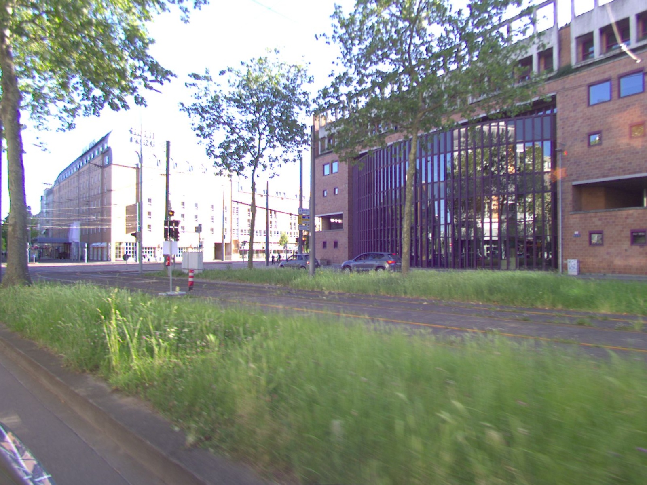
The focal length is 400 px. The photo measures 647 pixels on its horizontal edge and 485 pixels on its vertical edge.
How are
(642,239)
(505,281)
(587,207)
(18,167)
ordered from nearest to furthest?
(505,281), (18,167), (642,239), (587,207)

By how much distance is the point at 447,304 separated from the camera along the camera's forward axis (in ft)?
35.4

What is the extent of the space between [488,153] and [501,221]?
17.5 feet

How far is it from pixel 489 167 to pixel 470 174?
5.45 feet

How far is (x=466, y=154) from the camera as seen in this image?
32559 mm

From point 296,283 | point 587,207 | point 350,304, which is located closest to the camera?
point 350,304

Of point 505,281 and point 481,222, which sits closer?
point 505,281

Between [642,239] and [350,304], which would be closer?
[350,304]

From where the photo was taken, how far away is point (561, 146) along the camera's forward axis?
28.7 metres

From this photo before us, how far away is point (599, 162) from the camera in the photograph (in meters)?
26.7

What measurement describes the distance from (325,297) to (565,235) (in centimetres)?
2326

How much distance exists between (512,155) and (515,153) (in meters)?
0.26

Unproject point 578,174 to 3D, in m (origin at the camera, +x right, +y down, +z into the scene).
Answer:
(17.76, -4.57, 27.75)

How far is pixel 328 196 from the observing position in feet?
170

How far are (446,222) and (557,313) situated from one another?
83.2 feet

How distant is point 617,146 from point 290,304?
1026 inches

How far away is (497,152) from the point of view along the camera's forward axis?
31239 mm

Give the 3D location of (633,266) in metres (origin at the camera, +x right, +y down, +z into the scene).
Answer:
(19.58, 1.49, 25.15)

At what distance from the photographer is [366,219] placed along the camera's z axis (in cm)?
4281

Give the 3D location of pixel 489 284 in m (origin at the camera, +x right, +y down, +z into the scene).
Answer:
(4.88, 1.21, 11.78)

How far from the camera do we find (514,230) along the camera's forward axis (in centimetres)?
3295

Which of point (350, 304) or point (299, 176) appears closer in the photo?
point (350, 304)

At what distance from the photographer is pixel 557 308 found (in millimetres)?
9682
